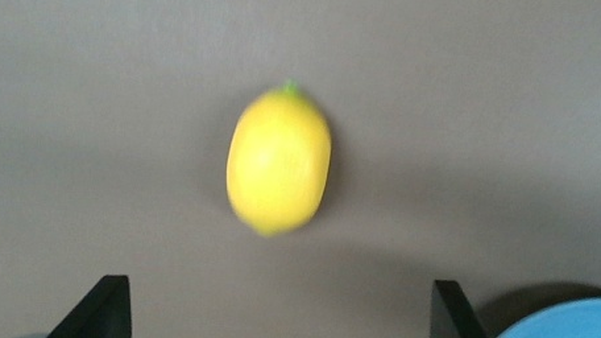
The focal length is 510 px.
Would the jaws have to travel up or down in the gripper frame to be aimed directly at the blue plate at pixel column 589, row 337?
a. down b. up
a.
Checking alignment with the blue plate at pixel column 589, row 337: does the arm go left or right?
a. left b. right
b.
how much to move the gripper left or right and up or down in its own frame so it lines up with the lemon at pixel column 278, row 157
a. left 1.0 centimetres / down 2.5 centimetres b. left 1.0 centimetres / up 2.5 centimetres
b.
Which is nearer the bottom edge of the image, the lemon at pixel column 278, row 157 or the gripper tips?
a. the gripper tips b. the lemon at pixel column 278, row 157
a.
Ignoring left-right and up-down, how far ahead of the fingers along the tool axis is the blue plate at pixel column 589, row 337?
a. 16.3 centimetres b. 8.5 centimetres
a.
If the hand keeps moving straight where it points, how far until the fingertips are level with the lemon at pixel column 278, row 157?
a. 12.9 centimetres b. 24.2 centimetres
a.
